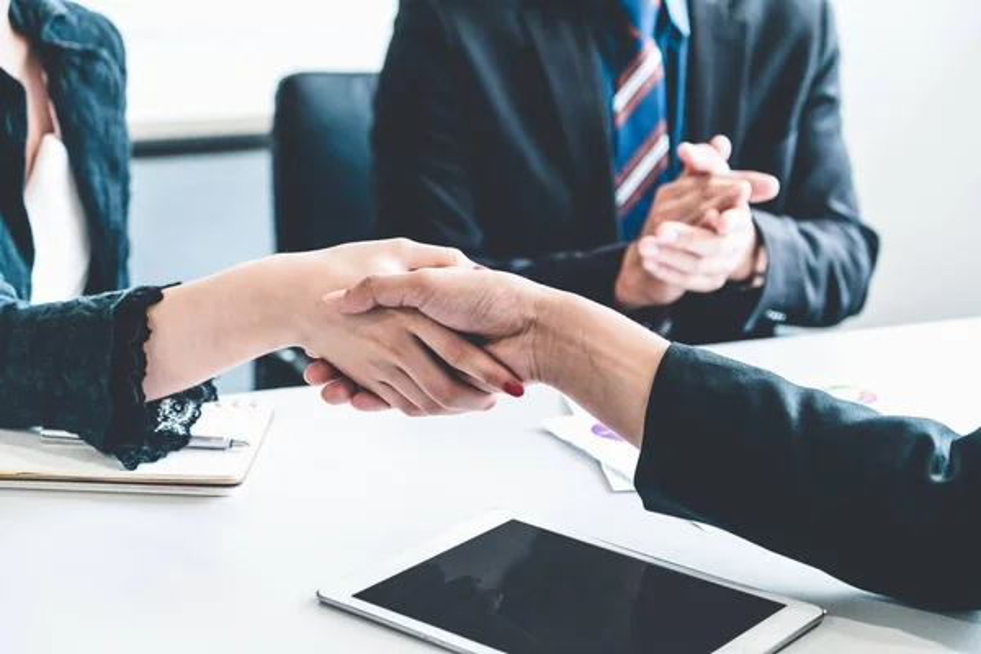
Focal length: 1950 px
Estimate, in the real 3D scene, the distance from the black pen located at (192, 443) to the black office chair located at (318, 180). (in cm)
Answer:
My estimate is 58.2 centimeters.
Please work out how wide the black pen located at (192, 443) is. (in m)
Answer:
That'd be about 0.008 meters.
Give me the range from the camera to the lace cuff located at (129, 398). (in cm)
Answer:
Depth: 131.3 centimeters.
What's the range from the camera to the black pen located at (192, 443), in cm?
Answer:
The camera is 134.0 centimeters from the black pen located at (192, 443).
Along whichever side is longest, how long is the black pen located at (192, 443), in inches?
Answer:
Roughly 5.6 inches.
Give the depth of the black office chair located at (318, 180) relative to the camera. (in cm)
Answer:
It's roughly 187.7 centimeters from the lens.
